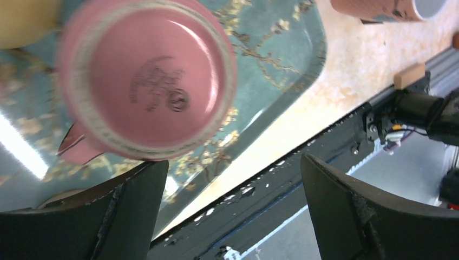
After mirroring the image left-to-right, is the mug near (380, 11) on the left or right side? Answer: left
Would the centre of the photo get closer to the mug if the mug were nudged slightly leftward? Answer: yes
